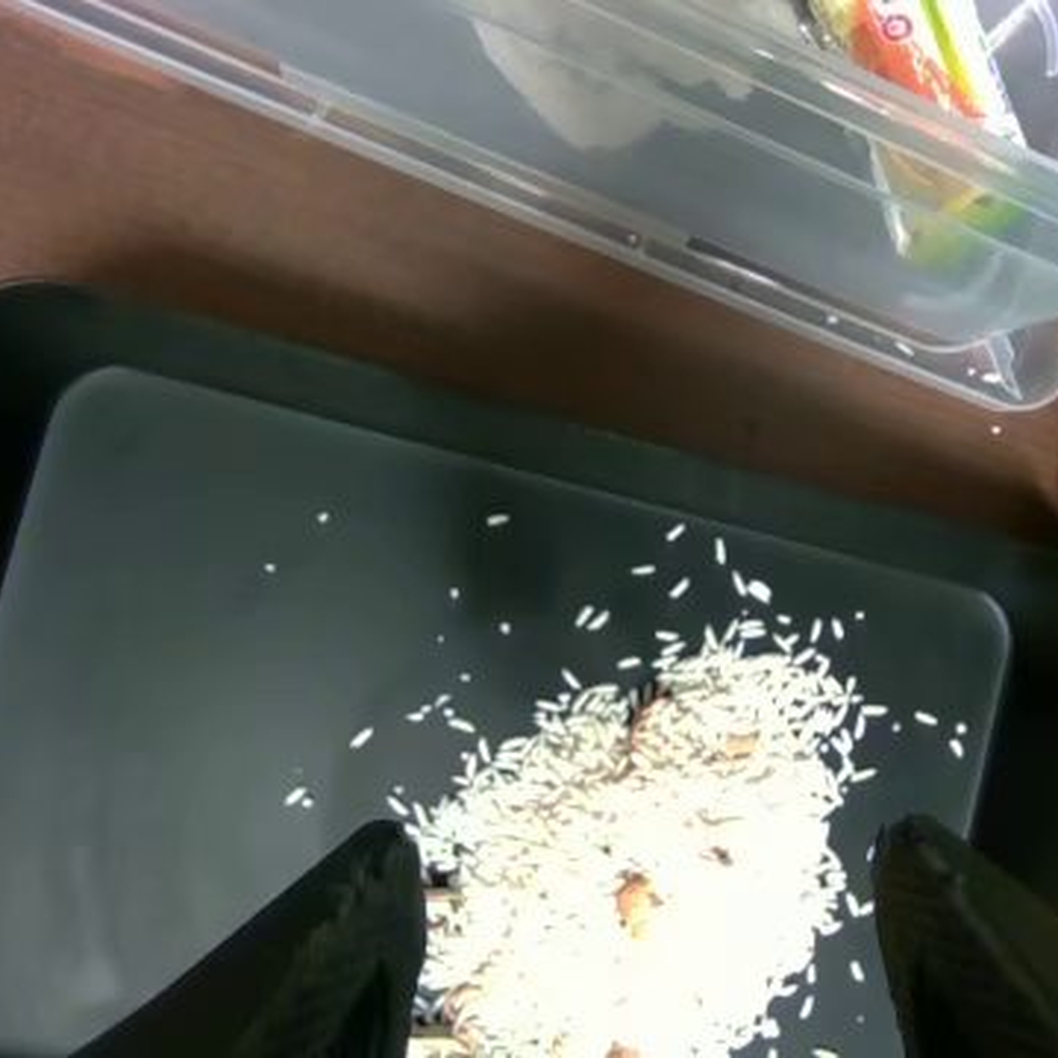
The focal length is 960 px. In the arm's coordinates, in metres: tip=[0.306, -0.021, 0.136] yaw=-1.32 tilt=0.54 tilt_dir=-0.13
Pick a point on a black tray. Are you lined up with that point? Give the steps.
Black tray: at (92, 680)
Spot straight below the gripper: (508, 690)
Offset right in the image ≈ -0.094 m
Offset up in the image ≈ 0.002 m
Image right, in the arm's axes = (cos(yaw), sin(yaw)) = (cos(-1.32), sin(-1.32)) = (0.248, -0.969)
Image up, in the arm's axes = (-sin(yaw), cos(yaw)) = (0.969, 0.248)
Move = offset right × image right + offset up × image up = -0.094 × (0.248, -0.969) + 0.002 × (0.969, 0.248) = (-0.021, 0.092) m
Goal = tip + move = (0.306, -0.021) + (-0.021, 0.092) = (0.285, 0.071) m
Distance to move = √((-0.021)² + 0.092²) = 0.094 m
Lined up (within 0.02 m)? 0.094 ≥ 0.02, so no
